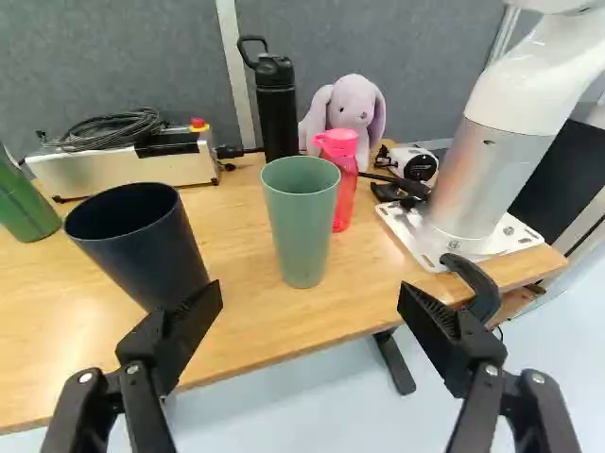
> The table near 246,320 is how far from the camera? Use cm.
29.5 centimetres
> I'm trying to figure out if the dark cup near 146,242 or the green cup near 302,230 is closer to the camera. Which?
The dark cup
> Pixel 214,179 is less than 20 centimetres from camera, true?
No
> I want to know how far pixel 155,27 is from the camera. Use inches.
19.1 inches
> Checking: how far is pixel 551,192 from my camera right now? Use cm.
77.5 centimetres
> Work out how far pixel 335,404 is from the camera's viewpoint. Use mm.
794 millimetres
